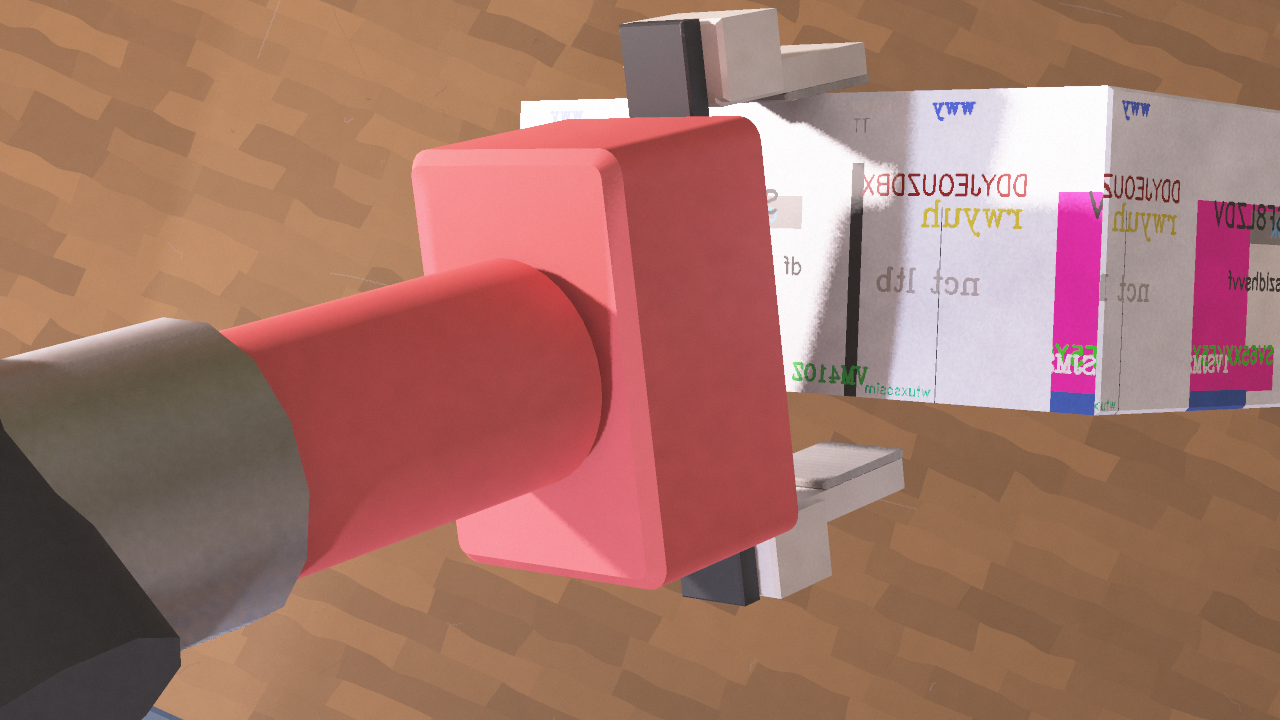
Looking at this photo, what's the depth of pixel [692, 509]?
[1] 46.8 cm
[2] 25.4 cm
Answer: 1
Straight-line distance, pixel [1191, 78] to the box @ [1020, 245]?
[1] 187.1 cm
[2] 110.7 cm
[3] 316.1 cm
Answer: 2
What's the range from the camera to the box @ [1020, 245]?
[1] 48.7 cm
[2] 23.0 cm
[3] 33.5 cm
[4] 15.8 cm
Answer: 1
